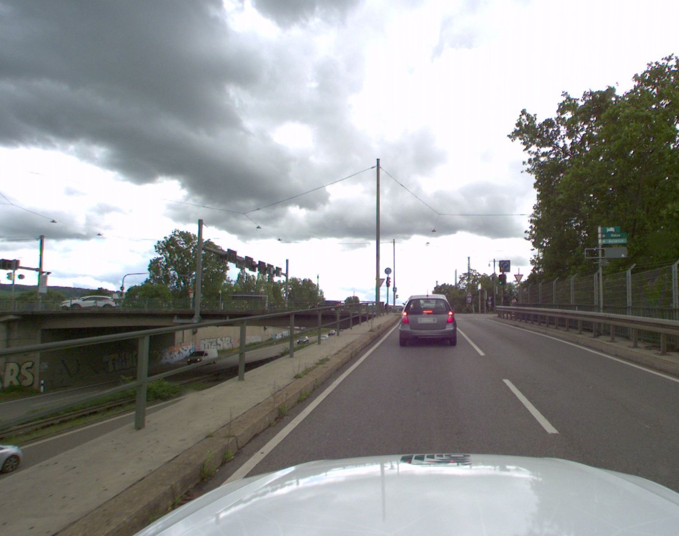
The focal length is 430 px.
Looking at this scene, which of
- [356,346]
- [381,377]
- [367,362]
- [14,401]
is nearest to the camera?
[381,377]

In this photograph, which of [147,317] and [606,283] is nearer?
[606,283]

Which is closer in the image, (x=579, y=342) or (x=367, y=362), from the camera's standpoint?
(x=367, y=362)

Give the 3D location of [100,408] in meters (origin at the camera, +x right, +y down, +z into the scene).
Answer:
(-13.52, 8.27, 28.31)

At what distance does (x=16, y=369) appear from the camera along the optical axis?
4189cm

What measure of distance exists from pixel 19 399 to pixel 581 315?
41.8 metres

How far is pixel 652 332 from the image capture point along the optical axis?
32.0ft

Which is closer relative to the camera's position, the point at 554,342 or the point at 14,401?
the point at 554,342

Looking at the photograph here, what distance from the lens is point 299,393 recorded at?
21.1ft

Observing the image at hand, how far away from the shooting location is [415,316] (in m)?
12.2

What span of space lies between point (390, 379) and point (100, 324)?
4125 centimetres

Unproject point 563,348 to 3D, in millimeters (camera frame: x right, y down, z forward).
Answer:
(6179, 2173, 10710)

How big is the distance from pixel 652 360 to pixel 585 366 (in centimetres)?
142

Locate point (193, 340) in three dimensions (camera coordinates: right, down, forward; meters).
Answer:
(-21.22, 11.09, 71.25)

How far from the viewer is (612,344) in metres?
10.0

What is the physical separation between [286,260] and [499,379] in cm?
5837

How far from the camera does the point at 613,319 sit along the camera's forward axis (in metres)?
10.6

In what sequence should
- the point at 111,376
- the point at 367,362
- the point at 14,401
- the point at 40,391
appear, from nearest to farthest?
the point at 367,362, the point at 14,401, the point at 40,391, the point at 111,376

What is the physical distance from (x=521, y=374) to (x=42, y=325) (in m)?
46.2

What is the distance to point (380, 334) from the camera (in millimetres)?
16092

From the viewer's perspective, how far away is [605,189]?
14590mm

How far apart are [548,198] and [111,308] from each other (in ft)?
149

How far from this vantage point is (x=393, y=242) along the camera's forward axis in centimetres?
6713
